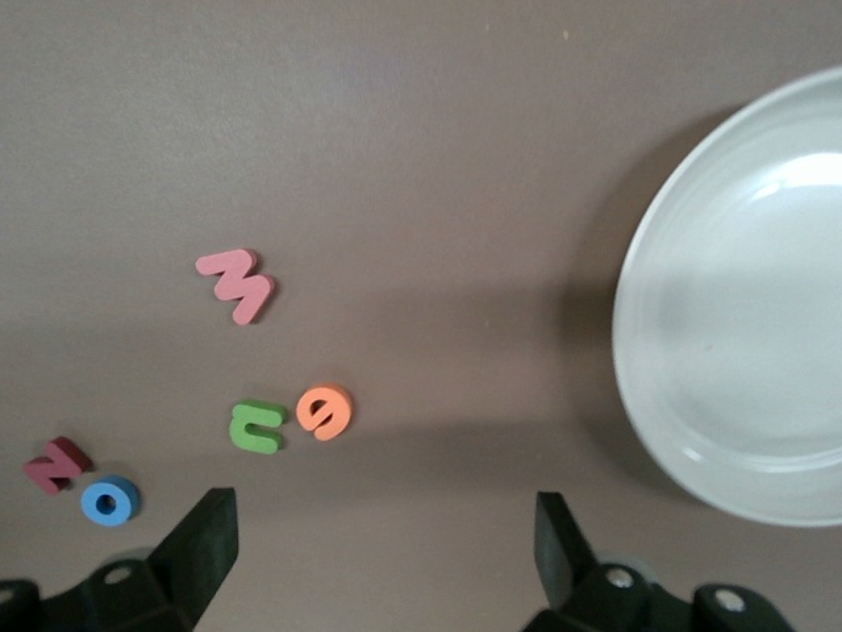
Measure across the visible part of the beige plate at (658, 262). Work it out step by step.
Real span ≈ 17.4 cm
Opposite edges: (726, 121), (726, 511)
Apparent span = 511 − 121 = 390 px
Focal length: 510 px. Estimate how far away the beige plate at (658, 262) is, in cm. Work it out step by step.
Depth = focal length × real span / apparent span = 510 × 17.4 / 390 = 22.8 cm
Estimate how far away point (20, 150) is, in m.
0.229
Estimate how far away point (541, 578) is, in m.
0.138
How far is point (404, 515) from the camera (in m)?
0.264
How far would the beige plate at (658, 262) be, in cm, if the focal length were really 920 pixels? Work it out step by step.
Depth = focal length × real span / apparent span = 920 × 17.4 / 390 = 41.0 cm
